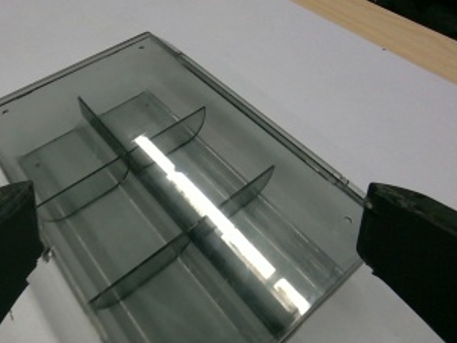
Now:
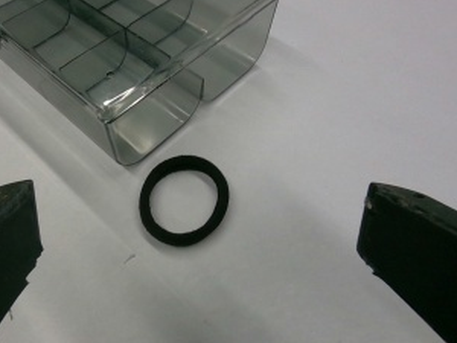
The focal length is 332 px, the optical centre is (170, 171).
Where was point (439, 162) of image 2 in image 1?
out of view
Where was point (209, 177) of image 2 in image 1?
out of view
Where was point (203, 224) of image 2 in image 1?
out of view
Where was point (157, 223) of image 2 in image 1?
out of view
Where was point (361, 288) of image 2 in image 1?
out of view
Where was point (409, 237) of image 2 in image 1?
on the gripper
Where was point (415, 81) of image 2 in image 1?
out of view
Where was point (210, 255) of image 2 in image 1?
out of view
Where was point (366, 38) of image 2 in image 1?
hidden
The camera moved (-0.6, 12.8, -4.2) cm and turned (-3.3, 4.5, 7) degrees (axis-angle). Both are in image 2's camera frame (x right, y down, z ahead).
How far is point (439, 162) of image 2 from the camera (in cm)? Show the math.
Match in image 1: out of view, so can't triangulate
Depth ≈ 17.3 cm
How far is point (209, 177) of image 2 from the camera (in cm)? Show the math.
Match in image 1: out of view, so can't triangulate
Depth ≈ 17.0 cm
